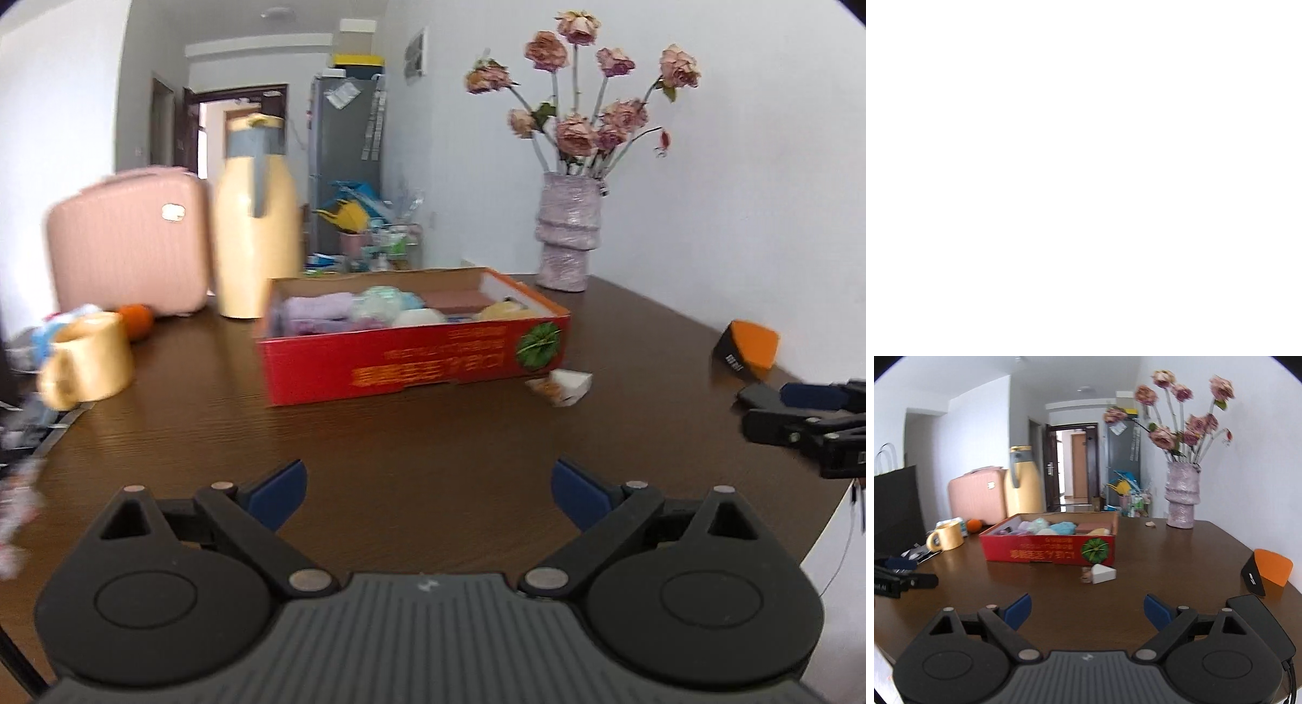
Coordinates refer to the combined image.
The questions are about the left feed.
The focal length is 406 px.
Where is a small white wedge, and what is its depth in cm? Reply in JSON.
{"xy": [564, 385], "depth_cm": 39.3}
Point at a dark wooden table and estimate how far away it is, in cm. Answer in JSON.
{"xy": [433, 434], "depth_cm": 34.4}
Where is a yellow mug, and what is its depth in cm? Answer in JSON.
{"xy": [90, 361], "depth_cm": 32.5}
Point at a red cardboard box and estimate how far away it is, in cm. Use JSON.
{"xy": [411, 363], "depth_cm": 39.1}
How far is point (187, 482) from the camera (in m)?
0.262
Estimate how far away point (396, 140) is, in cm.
251.1
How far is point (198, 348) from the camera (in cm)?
47.5
